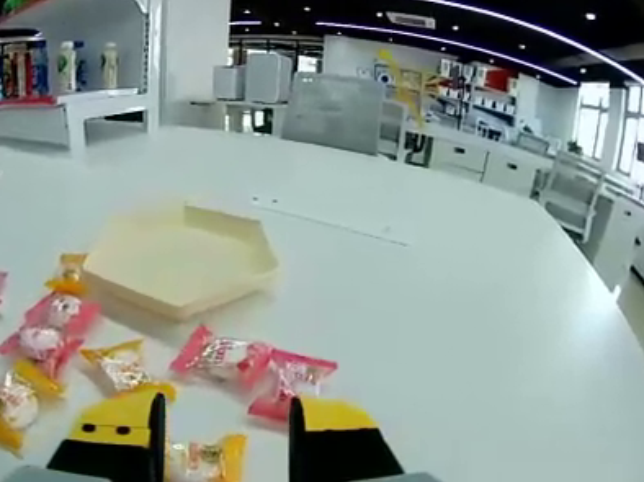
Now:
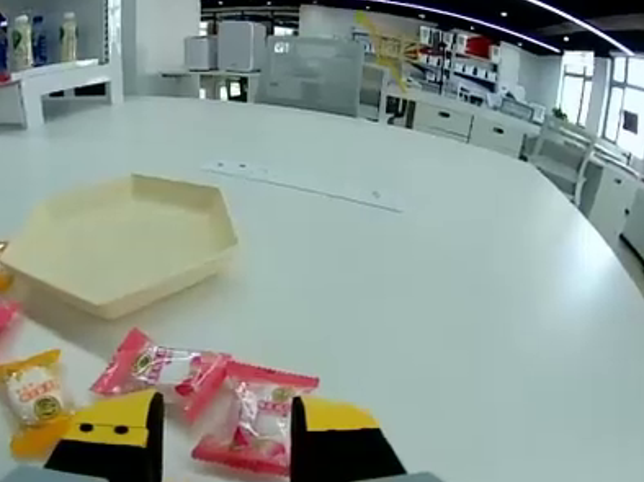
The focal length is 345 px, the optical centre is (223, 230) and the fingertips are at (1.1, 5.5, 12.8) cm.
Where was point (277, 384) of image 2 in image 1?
[308, 365]
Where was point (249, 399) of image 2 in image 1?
[288, 373]
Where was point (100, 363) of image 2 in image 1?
[172, 350]
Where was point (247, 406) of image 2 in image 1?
[288, 377]
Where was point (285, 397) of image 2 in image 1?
[314, 374]
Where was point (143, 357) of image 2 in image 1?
[210, 344]
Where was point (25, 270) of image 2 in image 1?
[107, 278]
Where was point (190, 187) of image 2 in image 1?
[235, 218]
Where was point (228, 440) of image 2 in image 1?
[274, 399]
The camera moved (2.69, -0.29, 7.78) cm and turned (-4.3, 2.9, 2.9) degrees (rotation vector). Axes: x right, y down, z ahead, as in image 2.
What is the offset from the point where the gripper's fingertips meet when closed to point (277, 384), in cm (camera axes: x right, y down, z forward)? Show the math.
In image 1: (308, 365)
Lens distortion: significant, but it mostly cancels in the depth
With the camera's turn undone = (308, 365) rotated by (4.3, -2.9, -2.9) degrees = (294, 331)
Disparity in y = 331 - 384 = -53 px
Pixels from centre = 331 - 230 = 101 px
Depth = (focal length · move down - pixels from centre · move ahead) / disparity = (345 · (-0.29) - 101 · 7.78) / (-53) = (-100.05 - 785.78) / (-53) = -885.83 / (-53) = 16.7 cm
Right of the camera ≈ 2.8 cm
Down from the camera ≈ 8.1 cm
Offset = (right, down, depth) - fingertips = (2.8, 8.1, 16.7) - (1.1, 5.5, 12.8) = (1.7, 2.6, 3.9) cm
Is that point where the fingertips would close? no
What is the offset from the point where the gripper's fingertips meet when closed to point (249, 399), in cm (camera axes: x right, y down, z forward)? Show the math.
In image 1: (288, 373)
Lens distortion: significant, but it mostly cancels in the depth
With the camera's turn undone = (288, 373) rotated by (4.3, -2.9, -2.9) degrees = (275, 340)
Disparity in y = 340 - 399 = -59 px
Pixels from centre = 340 - 230 = 110 px
Depth = (focal length · move down - pixels from centre · move ahead) / disparity = (345 · (-0.29) - 110 · 7.78) / (-59) = (-100.05 - 855.8) / (-59) = -955.85 / (-59) = 16.2 cm
Right of the camera ≈ 1.3 cm
Down from the camera ≈ 8.7 cm
Offset = (right, down, depth) - fingertips = (1.3, 8.7, 16.2) - (1.1, 5.5, 12.8) = (0.2, 3.2, 3.4) cm
Is that point where the fingertips would close? no
